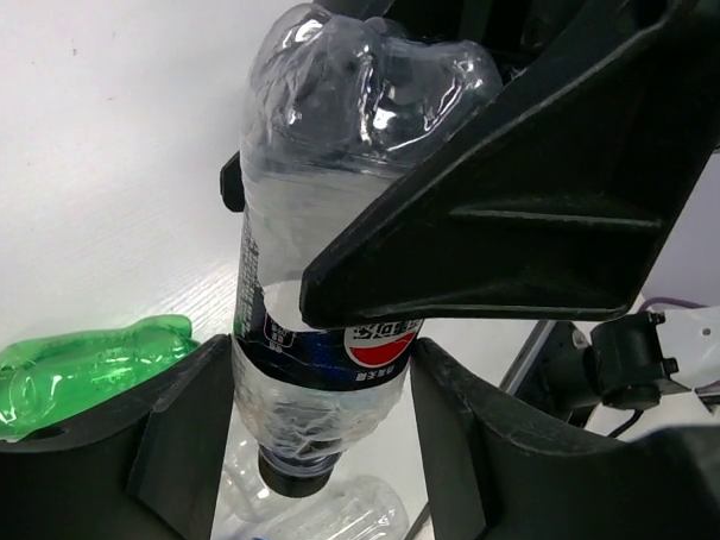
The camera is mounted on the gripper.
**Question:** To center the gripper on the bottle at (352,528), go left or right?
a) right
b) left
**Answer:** a

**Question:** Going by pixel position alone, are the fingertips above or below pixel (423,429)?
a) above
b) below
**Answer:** a

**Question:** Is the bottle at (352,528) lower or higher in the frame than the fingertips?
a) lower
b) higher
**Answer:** a

